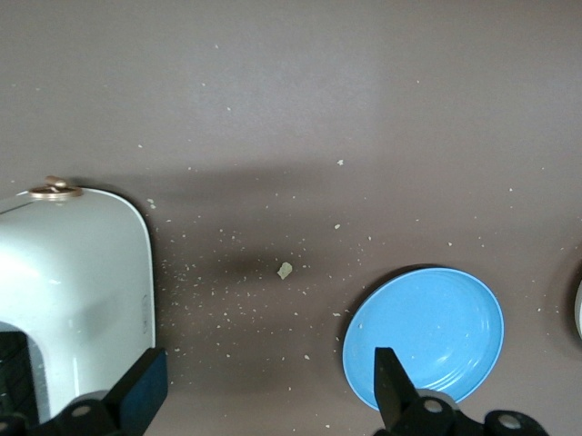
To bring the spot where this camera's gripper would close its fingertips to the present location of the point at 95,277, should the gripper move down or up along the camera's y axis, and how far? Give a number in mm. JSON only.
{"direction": "up", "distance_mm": 24}

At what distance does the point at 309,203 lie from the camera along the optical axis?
0.376 m

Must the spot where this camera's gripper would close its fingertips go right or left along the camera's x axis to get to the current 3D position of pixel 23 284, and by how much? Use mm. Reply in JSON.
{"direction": "left", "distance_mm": 147}

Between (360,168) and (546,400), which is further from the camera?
(546,400)

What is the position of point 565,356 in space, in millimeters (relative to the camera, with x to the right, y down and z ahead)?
(364, 181, 469)

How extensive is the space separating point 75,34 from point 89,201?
6.00 inches

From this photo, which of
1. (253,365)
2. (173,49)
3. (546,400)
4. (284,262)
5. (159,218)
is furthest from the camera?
(546,400)

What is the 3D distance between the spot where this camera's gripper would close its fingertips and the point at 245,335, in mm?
256

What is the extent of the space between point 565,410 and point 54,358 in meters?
0.624

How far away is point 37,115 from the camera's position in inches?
12.80

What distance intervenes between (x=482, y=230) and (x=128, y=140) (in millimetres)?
396

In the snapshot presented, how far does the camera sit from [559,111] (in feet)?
1.255

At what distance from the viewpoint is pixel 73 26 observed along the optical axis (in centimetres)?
31.1

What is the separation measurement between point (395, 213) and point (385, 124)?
0.096 metres

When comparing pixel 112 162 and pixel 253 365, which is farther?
pixel 253 365

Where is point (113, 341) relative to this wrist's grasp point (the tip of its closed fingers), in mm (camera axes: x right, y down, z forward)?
(-125, 27, 97)

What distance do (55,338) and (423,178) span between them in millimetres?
354

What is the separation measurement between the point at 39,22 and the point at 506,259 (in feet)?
1.769

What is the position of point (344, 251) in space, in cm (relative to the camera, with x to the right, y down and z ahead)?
(5.6, 3.3, 39.4)

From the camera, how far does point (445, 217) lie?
39.8 centimetres

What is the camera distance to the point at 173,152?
34.7 cm

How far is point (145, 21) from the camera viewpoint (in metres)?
0.316

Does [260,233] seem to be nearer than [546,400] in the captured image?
Yes

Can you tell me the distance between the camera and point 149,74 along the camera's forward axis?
0.327 metres

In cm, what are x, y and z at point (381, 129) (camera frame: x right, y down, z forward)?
(9.1, -9.6, 36.5)

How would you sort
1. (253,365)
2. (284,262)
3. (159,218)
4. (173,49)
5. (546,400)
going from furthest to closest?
(546,400) → (253,365) → (284,262) → (159,218) → (173,49)

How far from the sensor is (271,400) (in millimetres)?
433
